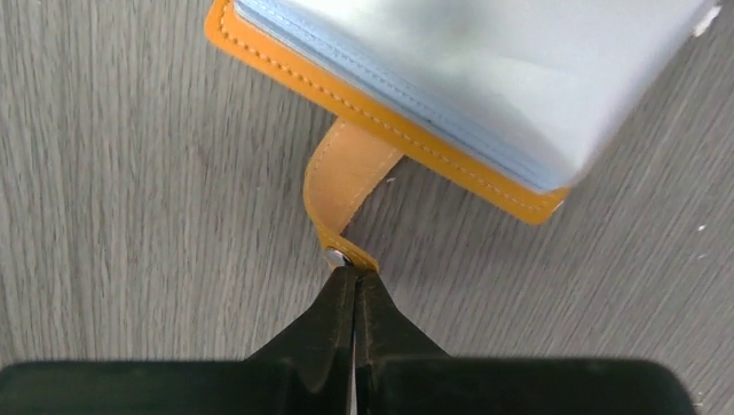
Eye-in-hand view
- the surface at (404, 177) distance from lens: 15 centimeters
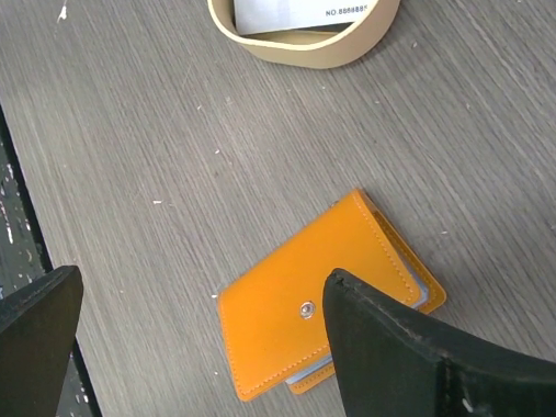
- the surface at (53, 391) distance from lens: 12 centimeters
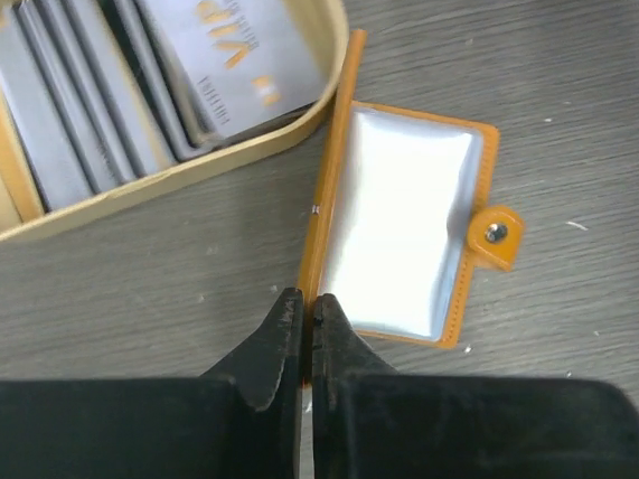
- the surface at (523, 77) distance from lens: 22 centimeters
